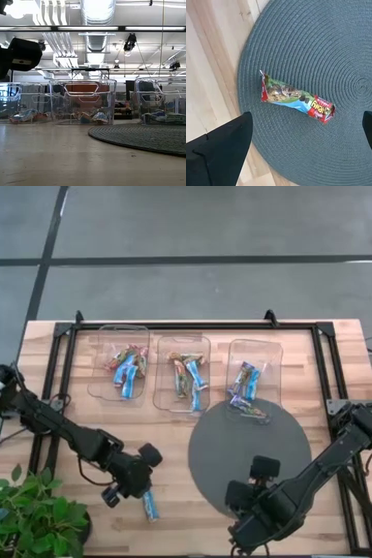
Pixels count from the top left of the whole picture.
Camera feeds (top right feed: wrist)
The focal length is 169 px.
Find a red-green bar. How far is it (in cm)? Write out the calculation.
Location: (296, 97)
Edges: (261, 85), (331, 117)
Size in pixels = sqrt((331 - 261)**2 + (117 - 85)**2) = 77 px
Actual size ~ 10.8 cm
Depth = focal length * actual size / size in pixels = 169 * 10.8 / 77 = 23.7 cm
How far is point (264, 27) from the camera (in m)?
0.22
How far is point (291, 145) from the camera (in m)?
0.26
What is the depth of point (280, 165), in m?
0.26
